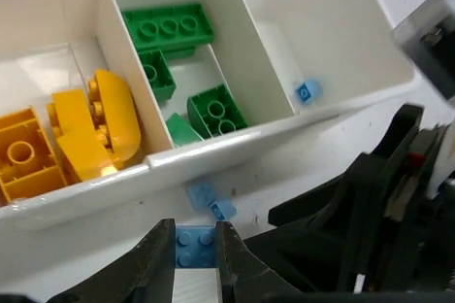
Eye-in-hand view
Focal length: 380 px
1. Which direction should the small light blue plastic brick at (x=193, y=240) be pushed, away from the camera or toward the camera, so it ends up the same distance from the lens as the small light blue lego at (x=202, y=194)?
away from the camera
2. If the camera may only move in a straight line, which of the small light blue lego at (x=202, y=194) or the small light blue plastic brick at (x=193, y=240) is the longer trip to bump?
the small light blue lego
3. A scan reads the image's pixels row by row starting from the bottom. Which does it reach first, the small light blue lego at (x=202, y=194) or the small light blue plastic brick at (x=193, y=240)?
the small light blue plastic brick
